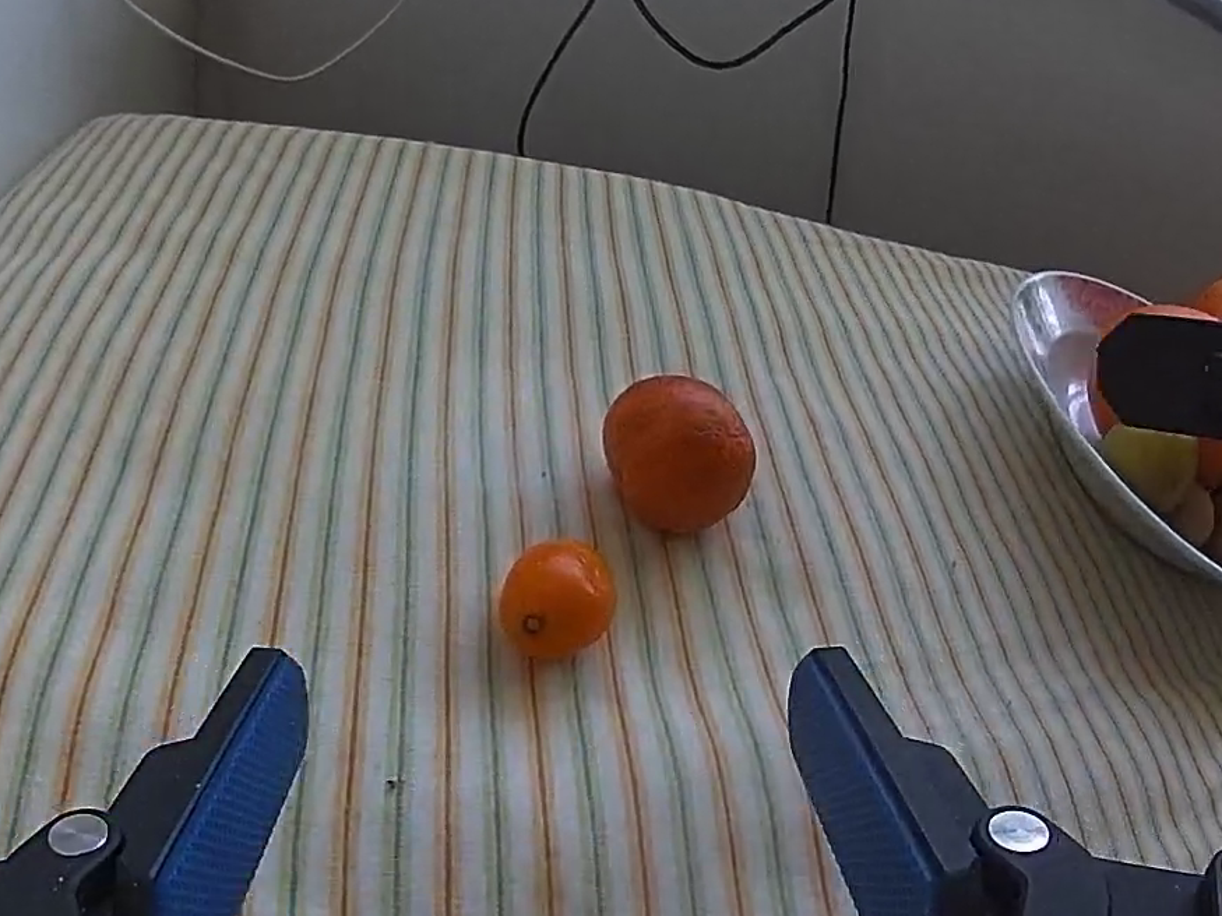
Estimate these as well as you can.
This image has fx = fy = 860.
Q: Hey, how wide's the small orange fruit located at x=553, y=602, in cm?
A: I'd put it at 2.5 centimeters.
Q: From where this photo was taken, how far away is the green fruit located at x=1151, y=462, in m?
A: It's 0.211 meters away.
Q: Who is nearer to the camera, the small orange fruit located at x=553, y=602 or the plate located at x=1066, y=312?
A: The small orange fruit, I think.
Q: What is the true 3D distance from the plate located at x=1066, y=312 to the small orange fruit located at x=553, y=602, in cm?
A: They're about 25.9 centimeters apart.
